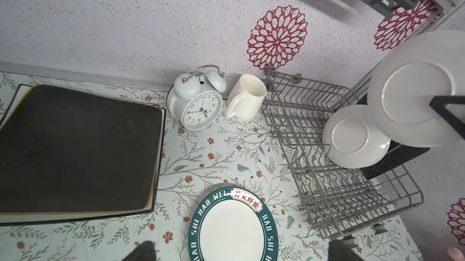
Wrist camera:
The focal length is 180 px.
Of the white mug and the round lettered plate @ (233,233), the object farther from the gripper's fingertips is the white mug.
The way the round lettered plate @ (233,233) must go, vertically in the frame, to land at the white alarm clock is up.
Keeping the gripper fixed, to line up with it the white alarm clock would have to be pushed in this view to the right.
